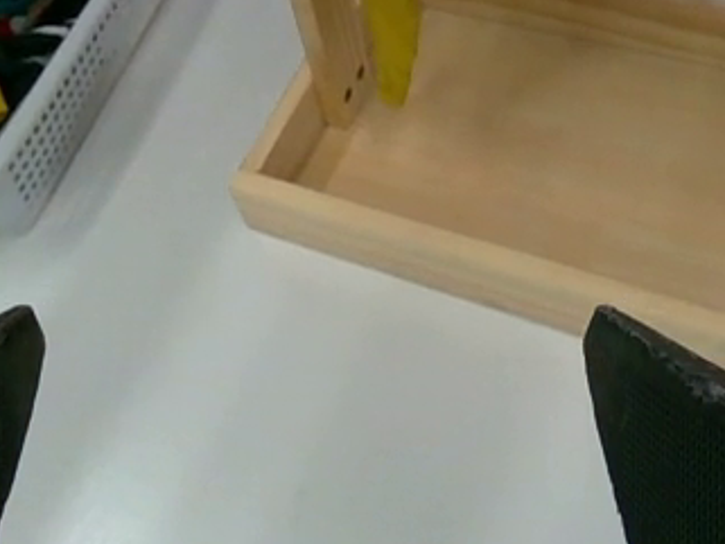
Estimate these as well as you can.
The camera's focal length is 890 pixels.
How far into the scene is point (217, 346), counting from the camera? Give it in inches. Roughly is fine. roughly 22 inches
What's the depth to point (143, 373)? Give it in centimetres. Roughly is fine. roughly 56 centimetres
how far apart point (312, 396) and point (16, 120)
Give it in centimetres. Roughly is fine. roughly 25 centimetres
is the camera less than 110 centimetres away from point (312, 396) yes
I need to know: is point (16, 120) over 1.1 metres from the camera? no
